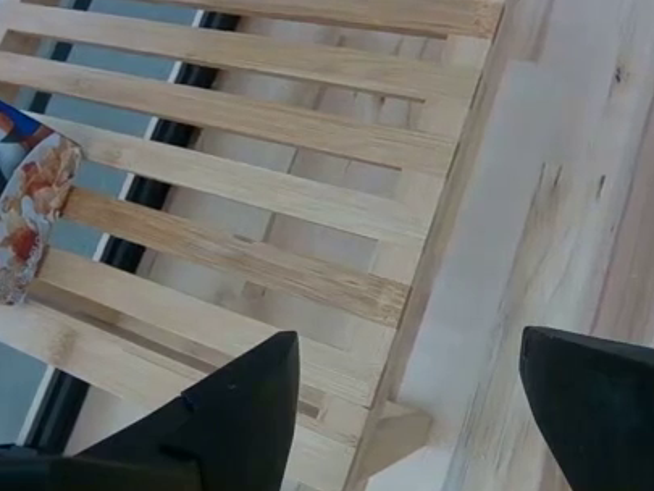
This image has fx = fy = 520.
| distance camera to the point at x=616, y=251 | 0.310 m |
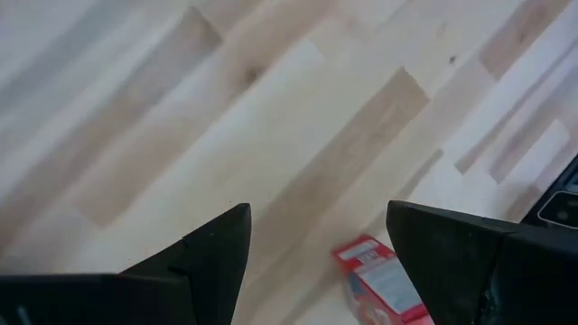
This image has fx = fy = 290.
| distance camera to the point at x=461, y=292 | 0.069 m |
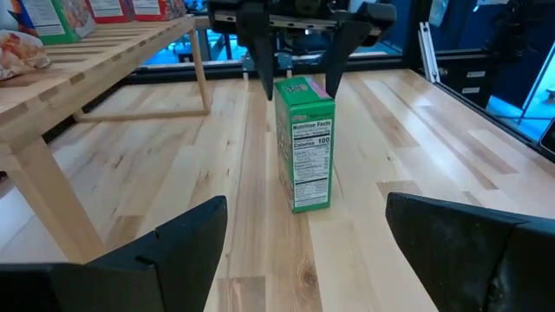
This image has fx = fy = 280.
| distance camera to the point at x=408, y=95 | 0.605 m |
